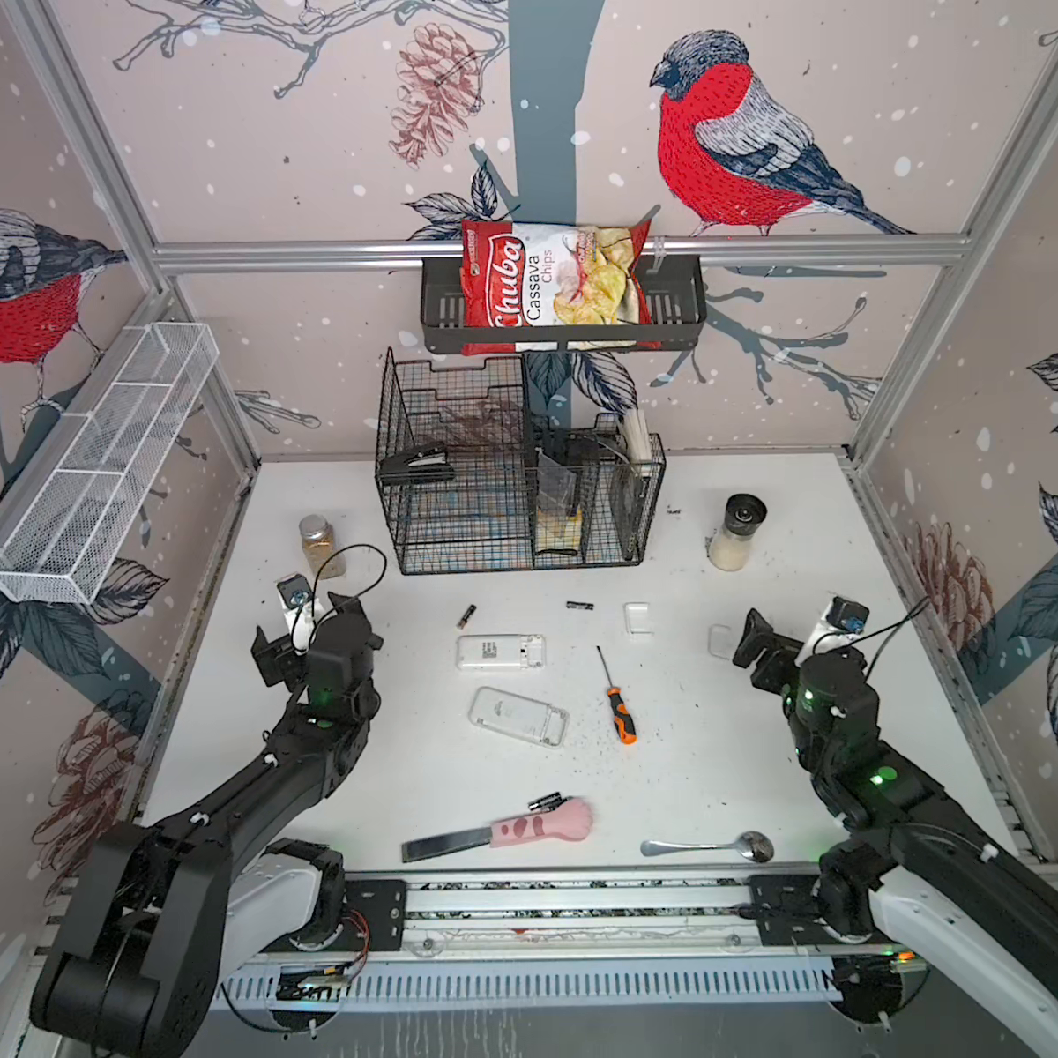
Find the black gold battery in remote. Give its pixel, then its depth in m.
(549, 802), 0.822 m
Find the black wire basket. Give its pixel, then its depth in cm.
(461, 479), 88.7 cm
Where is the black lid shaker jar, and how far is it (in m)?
(743, 514), 0.992 m
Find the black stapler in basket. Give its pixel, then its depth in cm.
(418, 465), 91.1 cm
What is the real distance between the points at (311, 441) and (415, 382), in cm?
30.4
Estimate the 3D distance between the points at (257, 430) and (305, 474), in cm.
12.2
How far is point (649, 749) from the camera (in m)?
0.877
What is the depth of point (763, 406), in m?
1.209
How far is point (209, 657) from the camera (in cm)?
98.6
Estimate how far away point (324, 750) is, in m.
0.615
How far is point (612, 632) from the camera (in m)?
0.983
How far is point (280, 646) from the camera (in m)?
0.756
